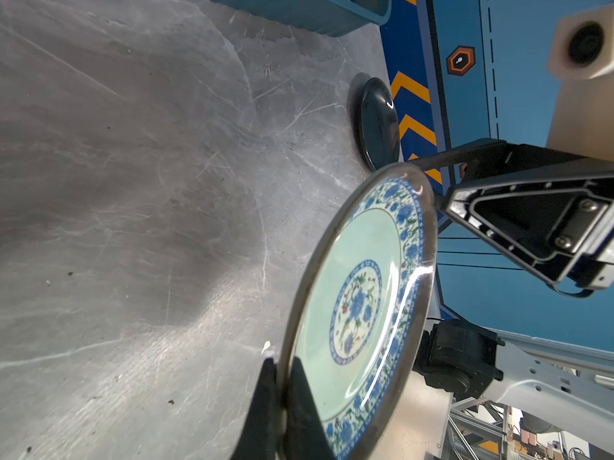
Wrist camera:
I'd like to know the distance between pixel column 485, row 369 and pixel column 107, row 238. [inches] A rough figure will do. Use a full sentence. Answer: Going straight from pixel column 485, row 369 to pixel column 107, row 238 covers 17 in.
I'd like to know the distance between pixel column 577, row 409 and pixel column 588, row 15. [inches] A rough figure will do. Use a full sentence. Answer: Going straight from pixel column 577, row 409 to pixel column 588, row 15 covers 14 in.
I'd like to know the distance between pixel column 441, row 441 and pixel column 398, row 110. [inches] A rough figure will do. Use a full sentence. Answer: Going straight from pixel column 441, row 441 to pixel column 398, row 110 covers 33 in.
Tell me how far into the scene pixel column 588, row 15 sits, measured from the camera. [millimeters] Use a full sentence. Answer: The camera sees pixel column 588, row 15 at a depth of 158 mm.
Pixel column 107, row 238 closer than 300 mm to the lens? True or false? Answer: true
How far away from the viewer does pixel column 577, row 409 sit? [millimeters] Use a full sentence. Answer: The camera is separated from pixel column 577, row 409 by 320 mm.
